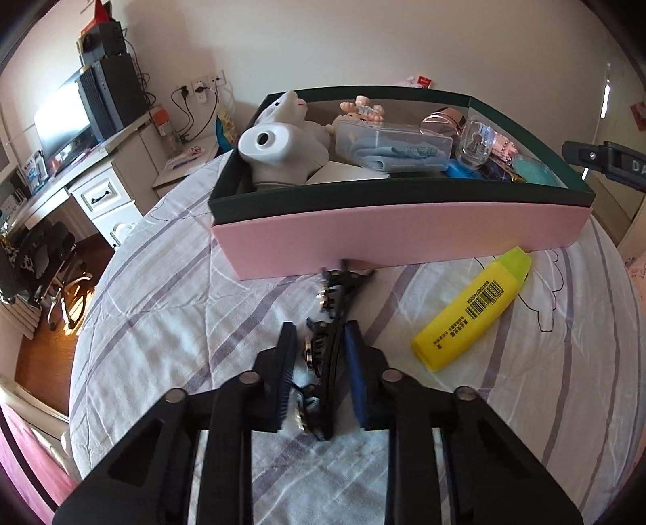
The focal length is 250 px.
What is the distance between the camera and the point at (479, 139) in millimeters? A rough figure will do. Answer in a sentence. I'd say 159mm.
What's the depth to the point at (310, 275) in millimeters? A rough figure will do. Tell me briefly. Estimated at 148mm.
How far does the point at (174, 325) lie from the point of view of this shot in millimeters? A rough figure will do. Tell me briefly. Close to 131mm.
